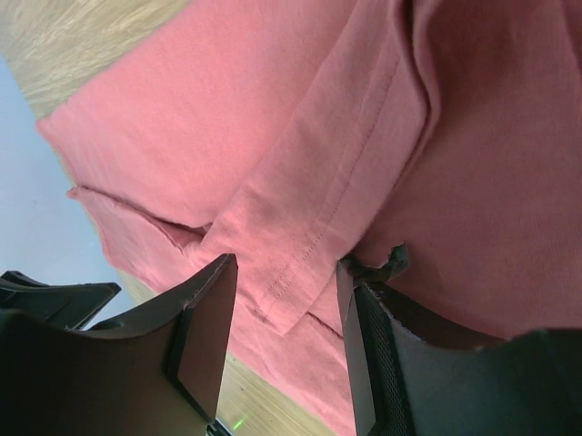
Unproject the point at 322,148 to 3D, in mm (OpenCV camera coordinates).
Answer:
(10, -24, 124)

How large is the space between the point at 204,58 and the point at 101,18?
110 millimetres

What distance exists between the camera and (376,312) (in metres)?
0.086

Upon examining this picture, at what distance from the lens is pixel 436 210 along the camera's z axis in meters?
0.110

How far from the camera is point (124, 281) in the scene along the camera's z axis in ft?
2.115

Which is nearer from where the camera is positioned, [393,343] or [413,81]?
[393,343]

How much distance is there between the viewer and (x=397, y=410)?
0.070m

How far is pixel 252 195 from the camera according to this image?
0.528 ft

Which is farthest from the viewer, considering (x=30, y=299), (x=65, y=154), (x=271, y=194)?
(x=65, y=154)

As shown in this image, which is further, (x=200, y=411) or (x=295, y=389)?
(x=295, y=389)

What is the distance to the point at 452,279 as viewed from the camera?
0.382ft

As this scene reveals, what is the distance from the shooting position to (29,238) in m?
0.605

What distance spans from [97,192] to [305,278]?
35.3 centimetres

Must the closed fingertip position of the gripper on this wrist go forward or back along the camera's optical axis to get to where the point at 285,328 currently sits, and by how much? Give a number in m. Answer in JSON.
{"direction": "forward", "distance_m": 0.039}

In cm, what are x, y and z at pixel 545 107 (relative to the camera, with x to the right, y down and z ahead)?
(5.6, -2.5, 7.8)

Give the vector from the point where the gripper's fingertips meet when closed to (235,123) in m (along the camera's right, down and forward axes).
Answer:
(-0.024, -0.063, 0.019)

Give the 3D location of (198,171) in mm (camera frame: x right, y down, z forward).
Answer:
(-56, -28, 214)

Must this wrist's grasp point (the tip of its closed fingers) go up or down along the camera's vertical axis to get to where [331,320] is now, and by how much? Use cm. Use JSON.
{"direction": "down", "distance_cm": 3.0}

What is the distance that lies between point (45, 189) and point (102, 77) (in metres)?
0.449

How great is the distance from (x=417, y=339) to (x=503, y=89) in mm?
62

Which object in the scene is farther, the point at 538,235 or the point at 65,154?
the point at 65,154

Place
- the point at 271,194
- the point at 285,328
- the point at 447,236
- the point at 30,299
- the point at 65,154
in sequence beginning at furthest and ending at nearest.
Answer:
the point at 65,154 → the point at 30,299 → the point at 285,328 → the point at 271,194 → the point at 447,236

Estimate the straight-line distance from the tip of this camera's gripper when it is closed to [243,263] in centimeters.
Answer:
4.6

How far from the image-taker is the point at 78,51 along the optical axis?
0.906 ft

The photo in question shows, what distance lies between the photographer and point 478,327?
0.383ft

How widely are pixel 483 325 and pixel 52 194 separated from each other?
0.694m
